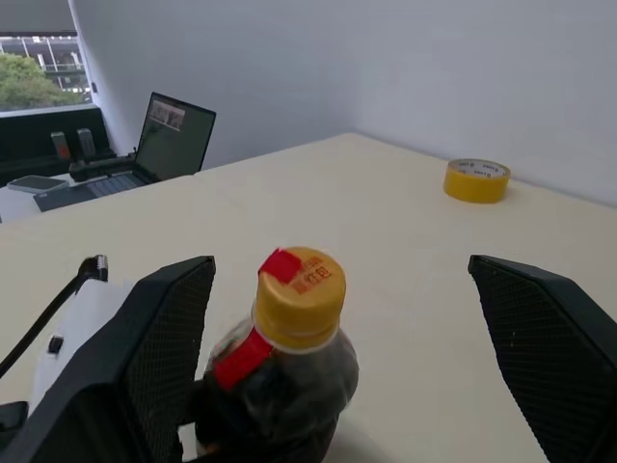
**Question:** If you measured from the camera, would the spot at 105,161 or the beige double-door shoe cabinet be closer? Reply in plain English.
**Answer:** I don't see any beige double-door shoe cabinet in this image.

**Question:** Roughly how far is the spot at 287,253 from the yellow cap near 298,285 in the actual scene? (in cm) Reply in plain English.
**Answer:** Roughly 1.4 cm in a straight line.

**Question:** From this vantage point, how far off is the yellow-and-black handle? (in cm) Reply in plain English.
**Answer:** I can't answer that: there isn't a yellow-and-black handle in the photo.

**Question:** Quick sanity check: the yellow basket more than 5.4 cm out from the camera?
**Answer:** I don't see a yellow basket.

